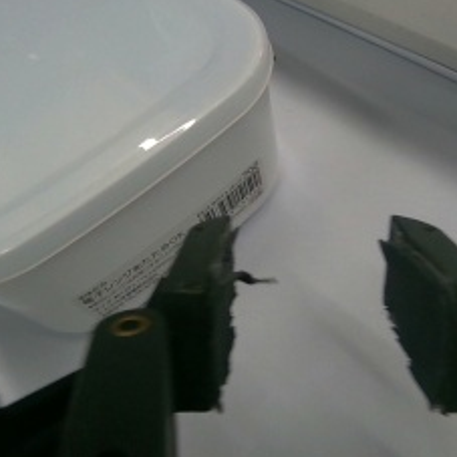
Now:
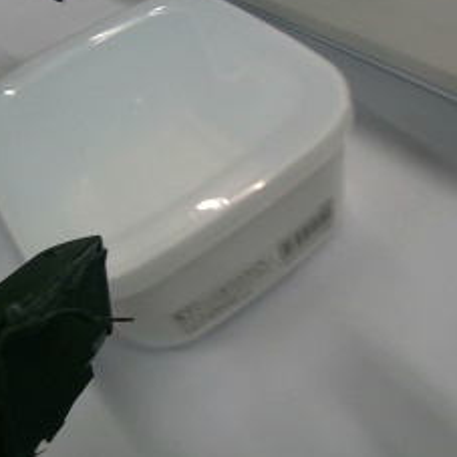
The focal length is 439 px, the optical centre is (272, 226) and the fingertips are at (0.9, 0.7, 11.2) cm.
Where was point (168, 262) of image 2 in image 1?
[63, 234]
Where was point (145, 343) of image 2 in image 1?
[58, 328]
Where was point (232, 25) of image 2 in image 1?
out of view
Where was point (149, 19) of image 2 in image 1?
out of view
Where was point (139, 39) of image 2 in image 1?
out of view
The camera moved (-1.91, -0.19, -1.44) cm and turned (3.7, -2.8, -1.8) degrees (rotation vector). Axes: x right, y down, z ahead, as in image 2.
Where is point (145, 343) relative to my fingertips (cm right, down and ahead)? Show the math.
In image 1: (58, 328)
Lens distortion: small
With the camera's turn undone = (58, 328) rotated by (-3.7, 2.8, 1.8) degrees = (77, 349)
Shift in x = 77 - 145 = -68 px
Pixels from centre = 77 - 272 = -195 px
Depth = (focal length × move right - pixels from centre × move ahead) / shift = (439 × (-1.91) - (-195) × (-1.44)) / (-68) = (-838.49 - 280.8) / (-68) = -1119.29 / (-68) = 16.5 cm
Right of the camera = (x - centre x) × depth / focal length = (145 - 272) × 16.5 / 439 = -4.8 cm
Down from the camera = (y - centre y) × depth / focal length = (343 - 226) × 16.5 / 439 = 4.4 cm
Offset = (right, down, depth) - fingertips = (-4.8, 4.4, 16.5) - (0.9, 0.7, 11.2) = (-5.7, 3.7, 5.3) cm
Between the fingers? no
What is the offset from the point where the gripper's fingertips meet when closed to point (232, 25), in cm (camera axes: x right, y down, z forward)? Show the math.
In image 1: out of view, so can't triangulate
Depth by eye ≈ 16.3 cm
Right of the camera = (x - centre x) × depth / focal length = (232 - 272) × 16.3 / 439 = -1.5 cm
Down from the camera = (y - centre y) × depth / focal length = (25 - 226) × 16.3 / 439 = -7.5 cm
Offset = (right, down, depth) - fingertips = (-1.5, -7.5, 16.3) - (0.9, 0.7, 11.2) = (-2.4, -8.2, 5.1) cm
Between the fingers? no
